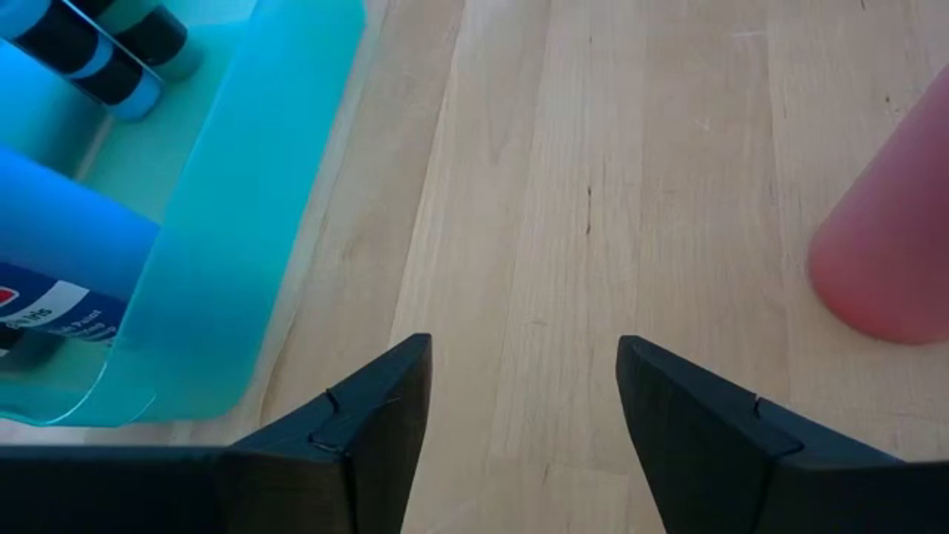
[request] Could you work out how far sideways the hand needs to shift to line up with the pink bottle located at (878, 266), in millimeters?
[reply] right: 96 millimeters
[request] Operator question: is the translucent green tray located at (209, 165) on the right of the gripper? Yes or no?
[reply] no
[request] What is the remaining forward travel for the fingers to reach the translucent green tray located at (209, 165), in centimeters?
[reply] 7.5 centimeters
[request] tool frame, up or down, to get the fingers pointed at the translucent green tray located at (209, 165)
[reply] up
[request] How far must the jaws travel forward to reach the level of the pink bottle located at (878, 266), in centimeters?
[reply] 2.3 centimeters
